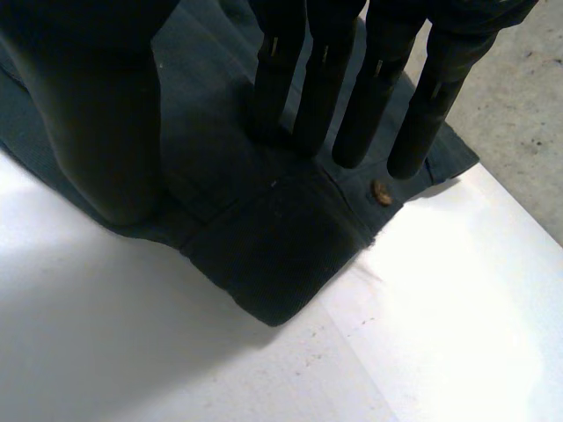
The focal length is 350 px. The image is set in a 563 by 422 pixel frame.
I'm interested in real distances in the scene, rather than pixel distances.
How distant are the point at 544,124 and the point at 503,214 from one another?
0.641 feet

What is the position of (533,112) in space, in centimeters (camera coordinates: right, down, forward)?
(39.0, -14.7, 52.4)

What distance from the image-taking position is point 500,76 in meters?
0.546

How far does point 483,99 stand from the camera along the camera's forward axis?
56.6cm

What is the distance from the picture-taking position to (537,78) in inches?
20.31

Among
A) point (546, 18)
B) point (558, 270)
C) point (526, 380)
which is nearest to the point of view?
point (526, 380)

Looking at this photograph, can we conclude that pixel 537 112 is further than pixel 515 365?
Yes

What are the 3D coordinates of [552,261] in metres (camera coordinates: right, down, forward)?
(0.341, 0.066, 0.426)

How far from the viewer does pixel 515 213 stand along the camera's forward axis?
0.487 metres

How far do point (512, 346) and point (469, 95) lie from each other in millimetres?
483

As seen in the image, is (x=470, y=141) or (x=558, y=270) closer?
(x=558, y=270)

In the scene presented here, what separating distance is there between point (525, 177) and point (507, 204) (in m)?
0.098

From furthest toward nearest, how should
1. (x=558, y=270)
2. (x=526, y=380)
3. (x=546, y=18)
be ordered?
1. (x=546, y=18)
2. (x=558, y=270)
3. (x=526, y=380)

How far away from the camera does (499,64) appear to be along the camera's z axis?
1.788ft

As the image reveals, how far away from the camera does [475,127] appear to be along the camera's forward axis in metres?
0.579

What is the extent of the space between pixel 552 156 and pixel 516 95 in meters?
0.108

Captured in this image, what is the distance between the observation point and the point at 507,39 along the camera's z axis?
0.534 meters

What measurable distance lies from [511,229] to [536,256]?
3.9cm

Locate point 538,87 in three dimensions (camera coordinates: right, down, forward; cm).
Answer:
(39.2, -18.2, 51.6)

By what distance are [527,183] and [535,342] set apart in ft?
1.273

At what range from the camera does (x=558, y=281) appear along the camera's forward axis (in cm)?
37.9

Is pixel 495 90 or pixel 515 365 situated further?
pixel 495 90

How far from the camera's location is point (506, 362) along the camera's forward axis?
8.14 inches
